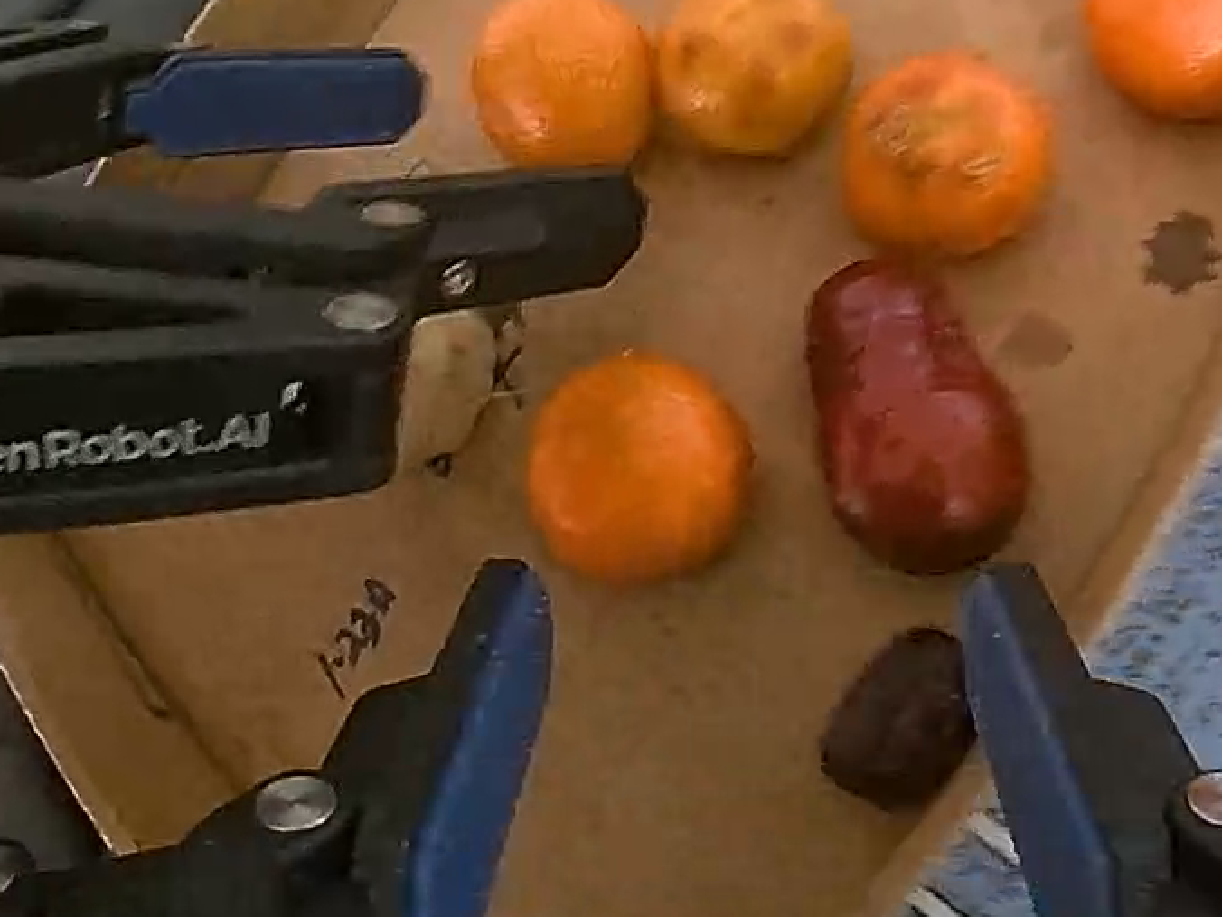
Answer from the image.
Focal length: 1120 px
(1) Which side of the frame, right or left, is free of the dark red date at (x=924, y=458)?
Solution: Left.
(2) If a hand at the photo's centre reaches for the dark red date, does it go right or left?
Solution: Right.
